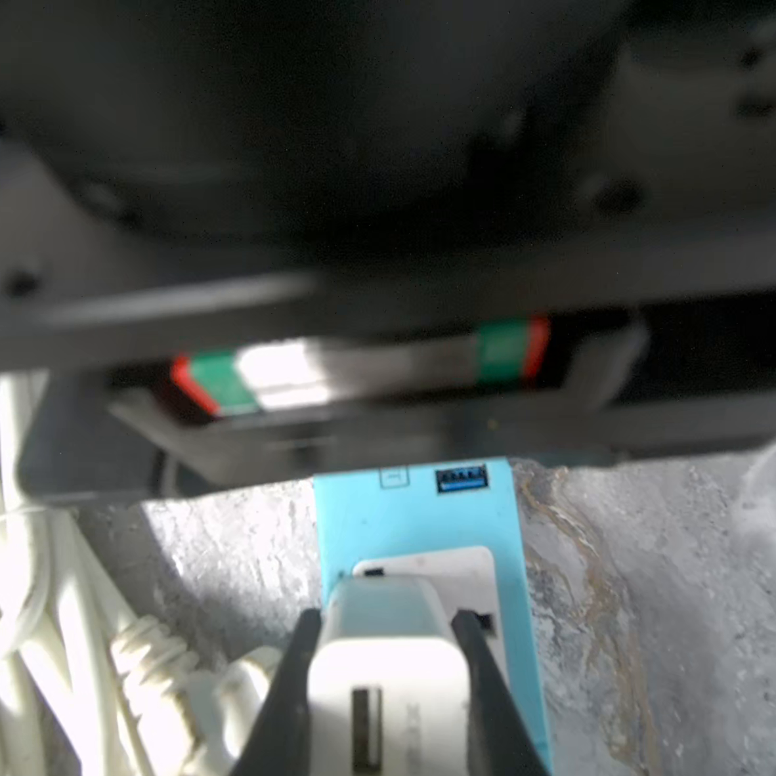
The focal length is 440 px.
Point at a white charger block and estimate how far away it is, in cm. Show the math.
Location: (386, 685)
Edge pixels: (307, 682), (469, 682)
Apparent span = 469 - 307 = 162 px
Actual span ≈ 2.5 cm
Depth = focal length × actual span / apparent span = 440 × 2.5 / 162 = 6.8 cm
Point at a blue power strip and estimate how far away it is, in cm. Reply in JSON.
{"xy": [404, 510], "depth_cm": 10.5}
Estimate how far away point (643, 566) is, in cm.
14.6
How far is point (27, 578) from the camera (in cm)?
11.2
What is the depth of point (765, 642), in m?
0.149
